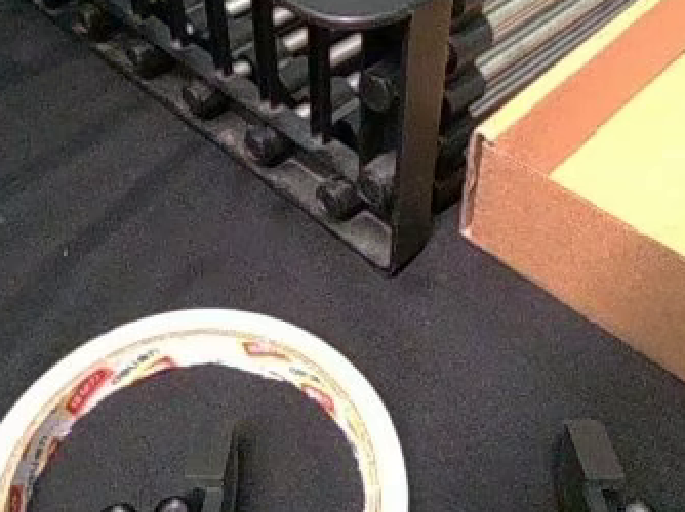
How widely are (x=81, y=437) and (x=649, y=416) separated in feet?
0.442

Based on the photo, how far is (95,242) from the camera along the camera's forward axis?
0.234m

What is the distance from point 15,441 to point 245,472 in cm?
5.0

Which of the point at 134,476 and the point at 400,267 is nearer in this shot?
the point at 134,476

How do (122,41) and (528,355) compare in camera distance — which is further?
(122,41)

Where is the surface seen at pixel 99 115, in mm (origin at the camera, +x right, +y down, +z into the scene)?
(-82, -48, 273)

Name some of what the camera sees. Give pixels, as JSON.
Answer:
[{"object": "ring", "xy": [403, 486]}]

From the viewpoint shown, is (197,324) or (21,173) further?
(21,173)

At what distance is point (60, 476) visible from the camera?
18.8cm

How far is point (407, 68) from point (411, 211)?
0.049 metres

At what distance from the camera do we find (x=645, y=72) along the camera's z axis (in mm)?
268

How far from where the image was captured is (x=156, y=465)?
0.189 metres

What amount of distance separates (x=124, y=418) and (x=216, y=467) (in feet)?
0.125

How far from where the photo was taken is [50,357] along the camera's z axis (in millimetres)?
208

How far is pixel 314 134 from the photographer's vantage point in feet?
0.759

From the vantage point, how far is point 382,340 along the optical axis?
210 mm

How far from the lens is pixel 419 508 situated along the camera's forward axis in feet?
0.592

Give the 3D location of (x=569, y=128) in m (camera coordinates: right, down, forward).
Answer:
(0.069, -0.039, 0.241)
